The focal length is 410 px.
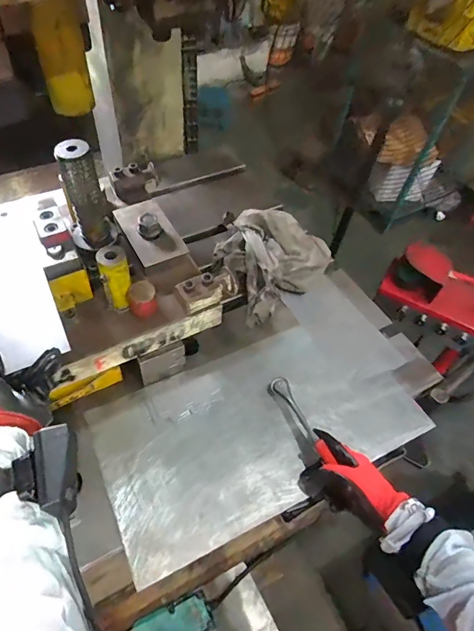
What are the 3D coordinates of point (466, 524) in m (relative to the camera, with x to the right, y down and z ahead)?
(0.942, 0.865, 1.782)

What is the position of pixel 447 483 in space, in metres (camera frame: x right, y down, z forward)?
(0.856, 0.688, 1.751)

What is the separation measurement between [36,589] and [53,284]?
39.5 cm

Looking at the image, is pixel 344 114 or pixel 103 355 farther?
pixel 344 114

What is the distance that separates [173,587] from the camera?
1.171 meters

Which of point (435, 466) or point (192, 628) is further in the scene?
point (435, 466)

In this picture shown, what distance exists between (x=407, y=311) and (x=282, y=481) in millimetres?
781

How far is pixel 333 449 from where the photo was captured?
1.942 ft

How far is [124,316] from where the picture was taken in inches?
23.12

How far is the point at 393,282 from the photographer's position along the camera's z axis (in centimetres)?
119.6

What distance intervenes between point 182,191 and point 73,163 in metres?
0.469

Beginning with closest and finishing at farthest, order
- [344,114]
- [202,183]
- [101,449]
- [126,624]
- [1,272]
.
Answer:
[1,272] → [101,449] → [202,183] → [126,624] → [344,114]

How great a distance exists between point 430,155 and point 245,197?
1.532 meters

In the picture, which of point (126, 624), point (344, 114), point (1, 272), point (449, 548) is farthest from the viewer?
point (344, 114)

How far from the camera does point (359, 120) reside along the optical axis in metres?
2.494

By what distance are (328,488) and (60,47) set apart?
0.572 m

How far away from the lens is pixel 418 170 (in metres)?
2.112

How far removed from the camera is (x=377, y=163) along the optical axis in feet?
7.534

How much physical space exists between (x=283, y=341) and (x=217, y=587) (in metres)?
0.890

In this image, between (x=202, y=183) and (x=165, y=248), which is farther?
(x=202, y=183)

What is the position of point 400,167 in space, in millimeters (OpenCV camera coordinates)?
(844, -775, 2164)

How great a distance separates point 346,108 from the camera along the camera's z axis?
2505mm

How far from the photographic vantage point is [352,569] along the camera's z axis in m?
1.421
